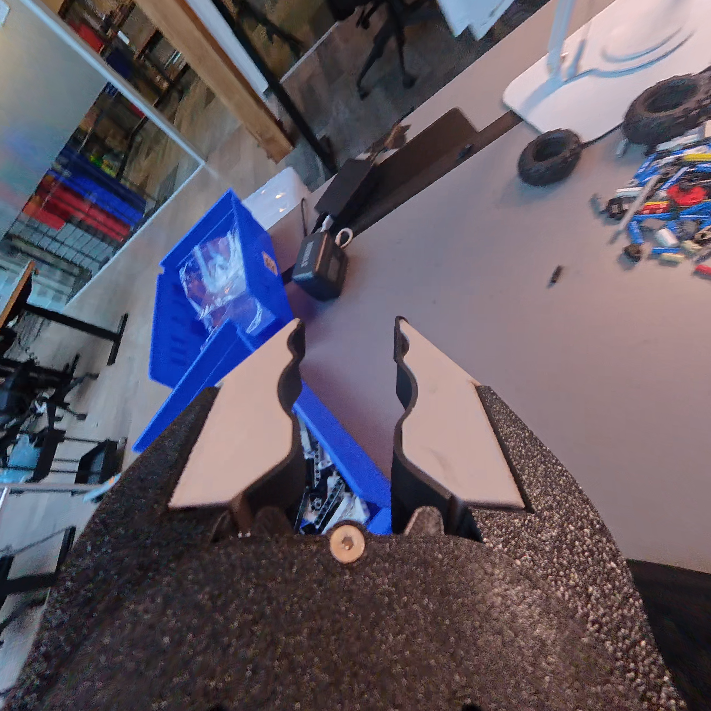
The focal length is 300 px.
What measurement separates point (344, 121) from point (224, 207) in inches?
77.80

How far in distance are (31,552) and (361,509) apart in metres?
3.327

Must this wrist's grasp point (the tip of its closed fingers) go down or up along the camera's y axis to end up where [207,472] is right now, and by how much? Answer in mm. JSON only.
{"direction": "down", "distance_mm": 41}

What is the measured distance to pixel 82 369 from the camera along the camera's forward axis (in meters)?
3.135

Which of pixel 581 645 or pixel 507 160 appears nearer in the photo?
pixel 581 645

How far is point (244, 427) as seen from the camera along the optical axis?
0.079 metres

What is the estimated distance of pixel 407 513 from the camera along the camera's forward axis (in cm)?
24.8

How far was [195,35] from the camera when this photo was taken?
5.520 ft

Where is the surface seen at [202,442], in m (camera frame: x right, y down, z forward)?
(-0.039, 0.022, 0.075)

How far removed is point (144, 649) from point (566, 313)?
0.319m

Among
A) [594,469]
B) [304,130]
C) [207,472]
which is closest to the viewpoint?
[207,472]

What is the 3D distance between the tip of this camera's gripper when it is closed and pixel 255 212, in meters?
1.291

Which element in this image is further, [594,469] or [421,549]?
[594,469]

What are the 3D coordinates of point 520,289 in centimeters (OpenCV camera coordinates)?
(16.2, -6.5, 29.3)

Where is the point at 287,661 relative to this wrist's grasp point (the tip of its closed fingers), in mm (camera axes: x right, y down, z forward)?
(-9, 55, -113)

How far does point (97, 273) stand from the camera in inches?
168.51

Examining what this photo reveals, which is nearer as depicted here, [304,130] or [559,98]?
[559,98]

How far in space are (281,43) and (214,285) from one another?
13.212 ft

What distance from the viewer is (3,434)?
7.774ft

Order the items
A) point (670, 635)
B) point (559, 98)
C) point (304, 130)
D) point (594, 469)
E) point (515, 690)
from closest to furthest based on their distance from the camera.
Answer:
point (515, 690) < point (670, 635) < point (594, 469) < point (559, 98) < point (304, 130)

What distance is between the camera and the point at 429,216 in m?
0.390

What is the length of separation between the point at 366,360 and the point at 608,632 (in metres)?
0.319

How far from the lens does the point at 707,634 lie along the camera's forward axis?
157 millimetres

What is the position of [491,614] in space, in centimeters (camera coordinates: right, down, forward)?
(2.0, 3.8, 4.4)

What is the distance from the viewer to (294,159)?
2.187 metres

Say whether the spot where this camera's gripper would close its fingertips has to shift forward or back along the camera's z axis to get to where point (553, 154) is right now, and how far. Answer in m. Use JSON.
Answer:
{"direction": "forward", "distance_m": 0.161}

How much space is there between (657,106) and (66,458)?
3.630 m
